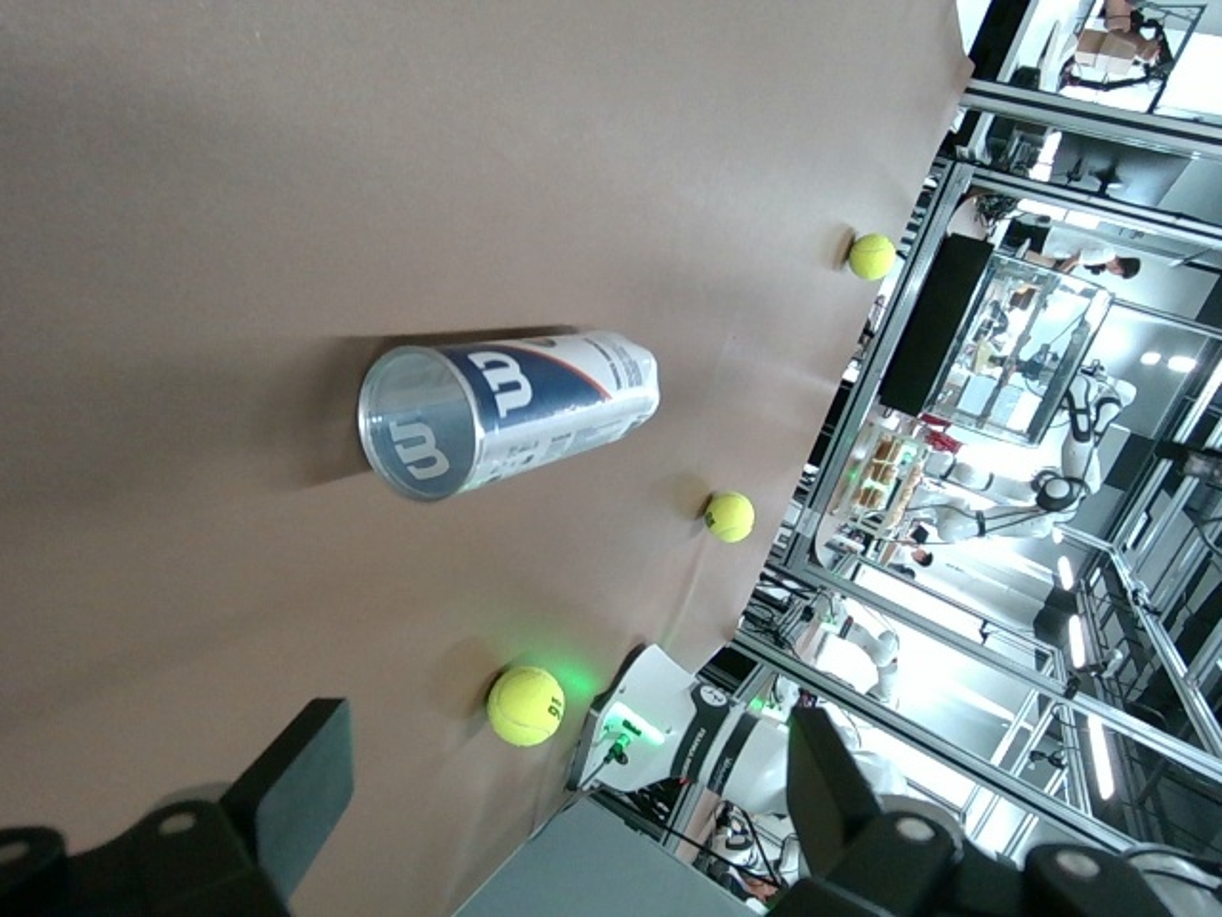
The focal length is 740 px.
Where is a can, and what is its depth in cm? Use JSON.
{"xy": [455, 419], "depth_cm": 36.3}
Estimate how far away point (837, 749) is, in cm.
12.9
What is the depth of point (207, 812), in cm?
10.9
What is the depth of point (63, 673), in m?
0.29
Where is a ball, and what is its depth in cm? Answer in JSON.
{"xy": [524, 698], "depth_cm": 62.7}
